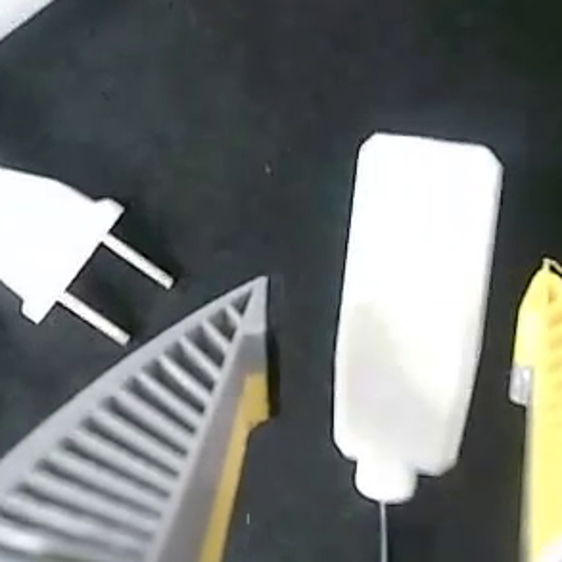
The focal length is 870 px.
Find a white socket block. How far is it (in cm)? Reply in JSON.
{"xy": [419, 242], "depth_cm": 13.4}
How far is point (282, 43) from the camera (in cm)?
16.7
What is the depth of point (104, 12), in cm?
17.0
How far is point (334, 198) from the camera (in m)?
0.162
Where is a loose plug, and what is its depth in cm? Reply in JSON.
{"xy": [16, 227], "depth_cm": 14.8}
